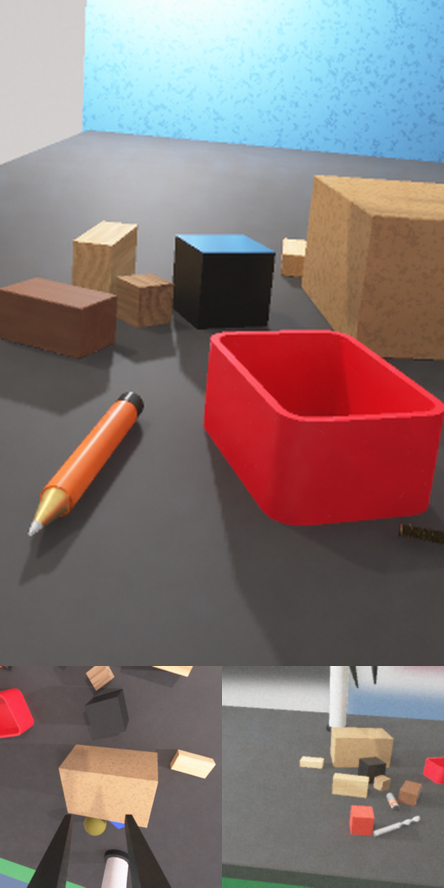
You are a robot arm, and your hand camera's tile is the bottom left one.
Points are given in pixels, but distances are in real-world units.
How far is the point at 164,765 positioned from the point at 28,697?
27.2 centimetres

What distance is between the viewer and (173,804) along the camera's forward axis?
1.246ft

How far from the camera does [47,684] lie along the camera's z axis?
273mm

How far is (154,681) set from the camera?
0.245 meters

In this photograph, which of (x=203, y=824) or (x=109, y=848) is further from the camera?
(x=109, y=848)

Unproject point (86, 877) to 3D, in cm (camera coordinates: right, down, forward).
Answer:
(-10.8, 43.7, 73.4)

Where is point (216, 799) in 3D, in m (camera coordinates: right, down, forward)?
(0.205, 0.043, 0.349)

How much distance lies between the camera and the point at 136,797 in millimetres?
273

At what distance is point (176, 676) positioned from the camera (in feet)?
0.780

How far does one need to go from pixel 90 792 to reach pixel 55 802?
0.692ft

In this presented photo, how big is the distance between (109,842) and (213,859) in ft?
0.914

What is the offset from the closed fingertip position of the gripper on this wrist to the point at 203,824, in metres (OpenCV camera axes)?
(0.213, 0.080, 0.288)

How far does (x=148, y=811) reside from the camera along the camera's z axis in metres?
0.287

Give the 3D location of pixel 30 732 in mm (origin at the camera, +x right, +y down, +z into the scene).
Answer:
(-163, -89, 336)

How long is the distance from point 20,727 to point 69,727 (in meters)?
0.084

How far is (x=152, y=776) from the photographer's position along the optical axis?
0.839 feet

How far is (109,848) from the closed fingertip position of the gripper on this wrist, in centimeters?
47.9

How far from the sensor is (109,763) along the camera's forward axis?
28.1 cm

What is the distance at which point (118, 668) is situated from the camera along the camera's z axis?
0.798 feet

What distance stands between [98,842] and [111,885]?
0.122 metres

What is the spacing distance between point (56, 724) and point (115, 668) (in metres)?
0.140
